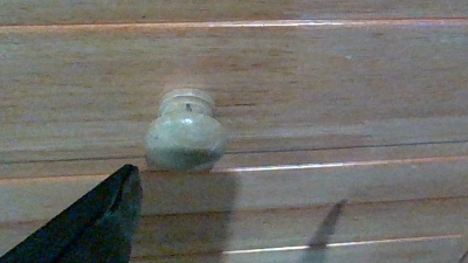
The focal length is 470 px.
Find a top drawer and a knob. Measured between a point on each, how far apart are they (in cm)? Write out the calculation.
Top drawer: pixel (401, 82), depth: about 14.6 cm
Knob: pixel (186, 132), depth: about 13.1 cm
Gap in the image plane: about 6.6 cm
Depth gap = 14.6 - 13.1 = 1.5 cm
Distance = sqrt(gap in the image plane^2 + depth gap^2) = sqrt(6.6^2 + 1.5^2) = 6.8 cm
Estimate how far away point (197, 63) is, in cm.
13.1
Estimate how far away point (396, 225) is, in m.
0.219
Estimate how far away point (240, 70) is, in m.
0.135
